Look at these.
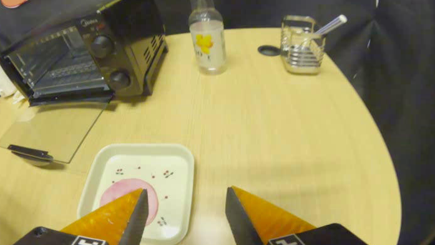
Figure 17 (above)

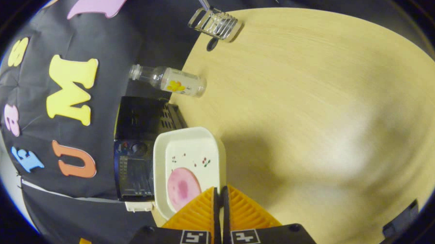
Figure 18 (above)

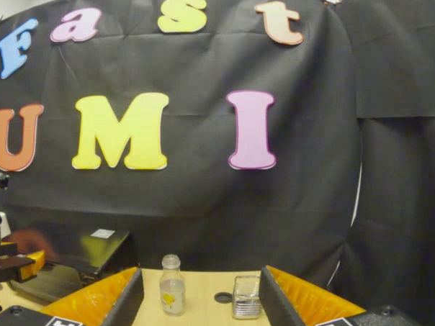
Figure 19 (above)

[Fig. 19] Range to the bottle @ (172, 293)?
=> 415 mm
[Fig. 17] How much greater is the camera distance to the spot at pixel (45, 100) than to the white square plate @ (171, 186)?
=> 100 mm
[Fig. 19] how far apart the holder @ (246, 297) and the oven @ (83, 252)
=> 386 mm
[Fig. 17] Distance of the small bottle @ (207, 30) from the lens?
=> 294 mm
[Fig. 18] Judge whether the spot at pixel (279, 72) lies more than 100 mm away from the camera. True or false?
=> true
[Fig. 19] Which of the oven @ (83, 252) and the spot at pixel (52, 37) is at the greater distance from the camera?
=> the spot at pixel (52, 37)
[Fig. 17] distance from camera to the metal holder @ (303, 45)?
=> 316 mm
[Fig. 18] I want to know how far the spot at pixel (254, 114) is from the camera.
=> 201 mm
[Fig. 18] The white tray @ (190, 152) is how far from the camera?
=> 192 mm
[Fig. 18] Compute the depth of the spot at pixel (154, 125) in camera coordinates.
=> 315 mm
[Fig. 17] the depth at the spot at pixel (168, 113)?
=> 310 mm
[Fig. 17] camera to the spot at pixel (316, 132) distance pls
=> 268 mm
